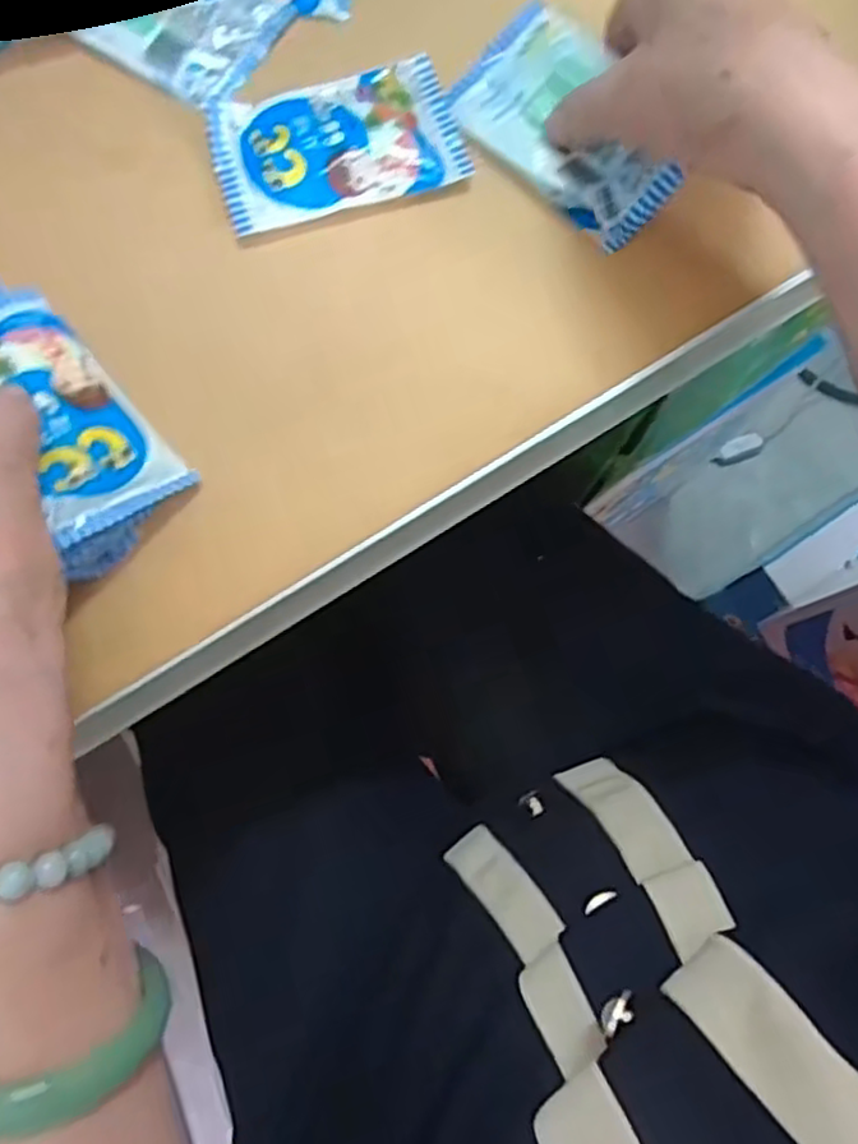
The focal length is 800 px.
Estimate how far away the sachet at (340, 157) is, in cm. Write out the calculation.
Edges: (216, 178), (454, 120)
True size ≈ 10.5 cm
Size in pixels = √((454 − 216)² + (178 − 120)²) = 245 px
Distance = focal length × true size ÷ size in pixels = 800 × 10.5 ÷ 245 = 34.3 cm
